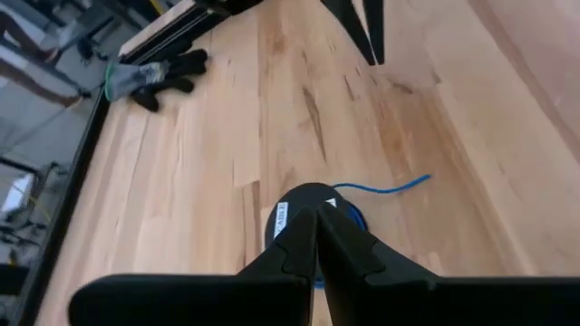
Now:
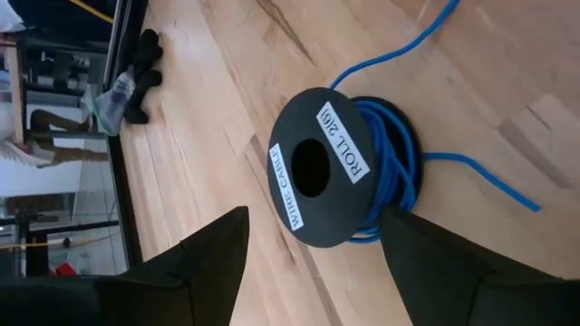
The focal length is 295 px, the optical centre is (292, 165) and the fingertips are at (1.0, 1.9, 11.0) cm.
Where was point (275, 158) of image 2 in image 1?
[281, 209]
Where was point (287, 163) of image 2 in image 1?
[289, 218]
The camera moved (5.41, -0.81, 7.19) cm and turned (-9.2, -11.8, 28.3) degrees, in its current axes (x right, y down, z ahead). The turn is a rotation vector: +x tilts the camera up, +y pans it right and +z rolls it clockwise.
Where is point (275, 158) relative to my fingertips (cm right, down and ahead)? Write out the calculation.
Same point in image 1: (281, 209)
Lens distortion: small
Corrected for the turn = (281, 209) rotated by (9.2, 11.8, -28.3) degrees = (351, 148)
Shift in x = 351 - 275 = 76 px
Pixels from centre = 351 - 292 = 59 px
Depth = (focal length · move right - pixels from centre · move ahead) / shift = (295 · 5.41 - 59 · 7.19) / 76 = (1595.95 - 424.21) / 76 = 1171.74 / 76 = 15.4 cm
Right of the camera = (x - centre x) · depth / focal length = (275 - 292) · 15.4 / 295 = -0.9 cm
Down from the camera = (y - centre y) · depth / focal length = (158 - 165) · 15.4 / 295 = -0.4 cm
Offset = (right, down, depth) - fingertips = (-0.9, -0.4, 15.4) - (1.0, 1.9, 11.0) = (-1.9, -2.3, 4.4) cm
If I closed now, would that point be between the fingertips? no
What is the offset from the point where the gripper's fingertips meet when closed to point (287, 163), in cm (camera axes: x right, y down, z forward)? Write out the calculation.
Same point in image 1: (289, 218)
Lens distortion: small
Corrected for the turn = (289, 218) rotated by (9.2, 11.8, -28.3) degrees = (362, 153)
Shift in x = 362 - 287 = 75 px
Pixels from centre = 362 - 292 = 70 px
Depth = (focal length · move right - pixels from centre · move ahead) / shift = (295 · 5.41 - 70 · 7.19) / 75 = (1595.95 - 503.3) / 75 = 1092.65 / 75 = 14.6 cm
Right of the camera = (x - centre x) · depth / focal length = (287 - 292) · 14.6 / 295 = -0.2 cm
Down from the camera = (y - centre y) · depth / focal length = (163 - 165) · 14.6 / 295 = -0.1 cm
Offset = (right, down, depth) - fingertips = (-0.2, -0.1, 14.6) - (1.0, 1.9, 11.0) = (-1.2, -2.0, 3.6) cm
If I closed now, would that point be between the fingertips? no
